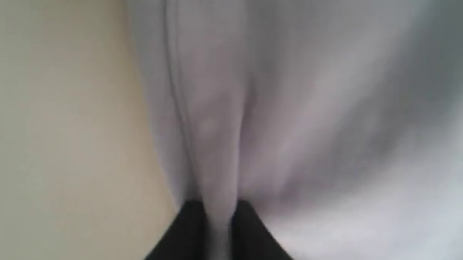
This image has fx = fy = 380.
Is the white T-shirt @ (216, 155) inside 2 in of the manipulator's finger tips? yes
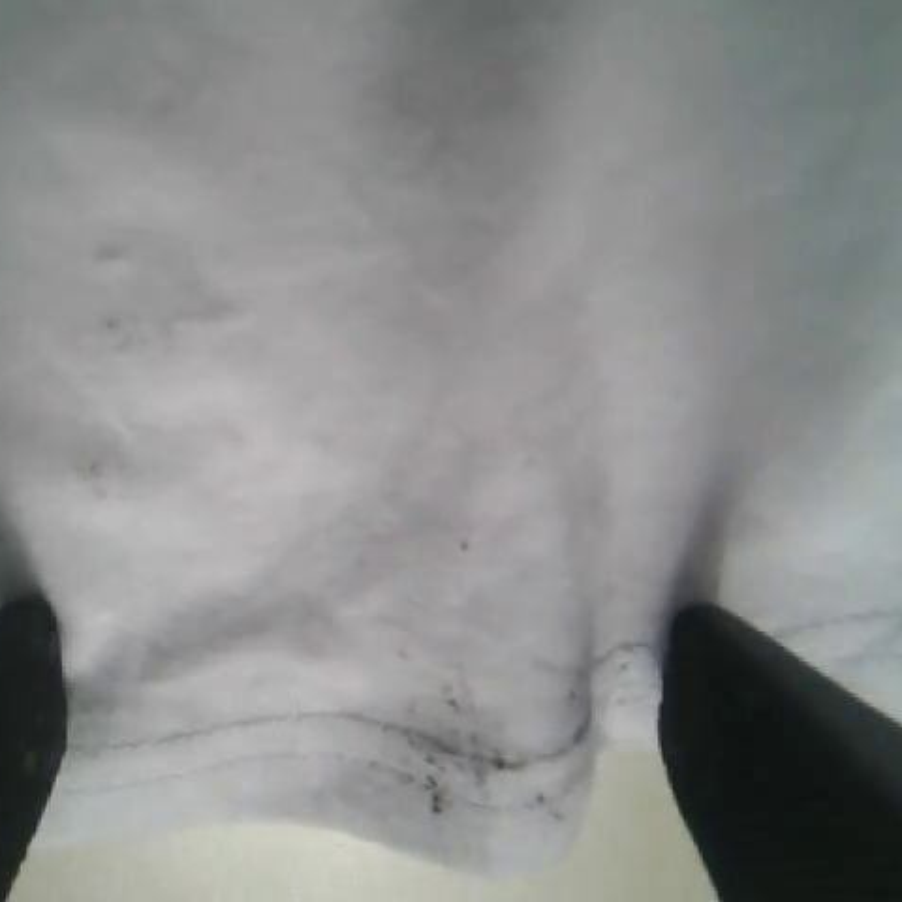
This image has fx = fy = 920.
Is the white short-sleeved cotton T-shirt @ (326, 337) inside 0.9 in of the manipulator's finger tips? no
